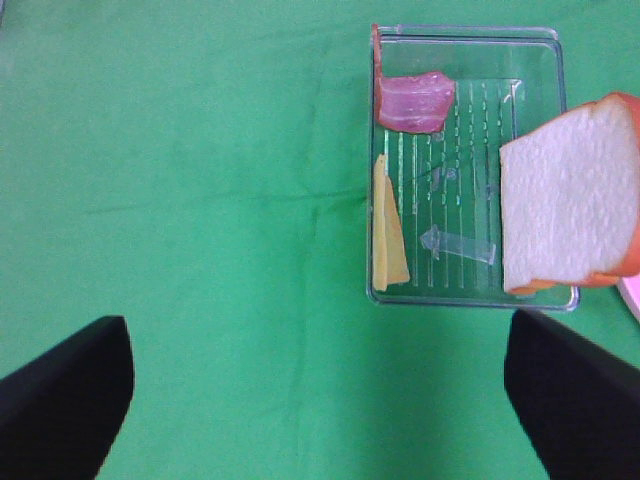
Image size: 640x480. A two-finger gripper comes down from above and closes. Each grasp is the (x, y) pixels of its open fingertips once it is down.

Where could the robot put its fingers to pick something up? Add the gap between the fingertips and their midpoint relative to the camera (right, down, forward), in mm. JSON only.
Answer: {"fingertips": [[351, 230], [398, 231]], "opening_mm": 33, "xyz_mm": [40, 9, 344]}

